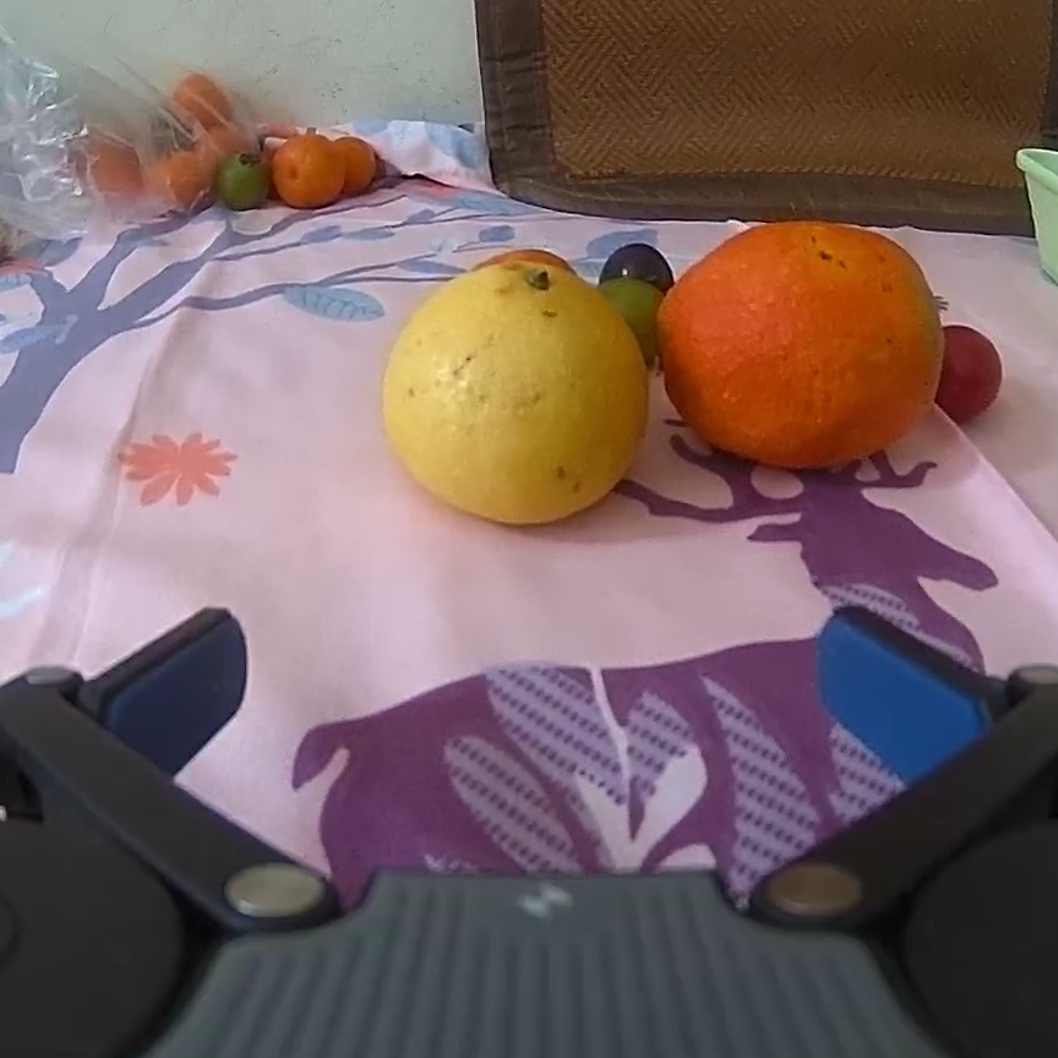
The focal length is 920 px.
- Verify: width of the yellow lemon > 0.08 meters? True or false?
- false
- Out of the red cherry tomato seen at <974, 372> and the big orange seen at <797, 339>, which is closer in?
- the big orange
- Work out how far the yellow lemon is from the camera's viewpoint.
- 0.196 meters
